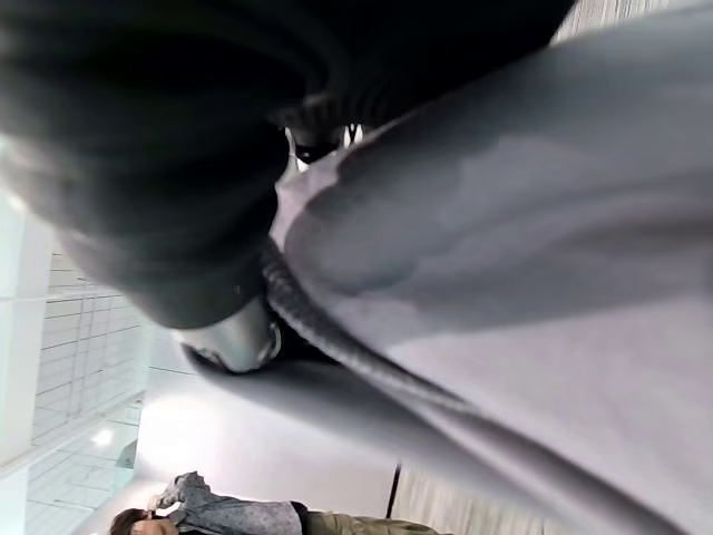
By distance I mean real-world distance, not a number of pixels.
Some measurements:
From the spot at (406, 408) to the spot at (274, 243) it is 6 cm.
Straight-line distance, the spot at (692, 367) to the spot at (680, 84): 5 cm.
The spot at (274, 243) has a depth from the camera of 9 cm.
The camera is separated from the spot at (692, 367) by 6 cm.
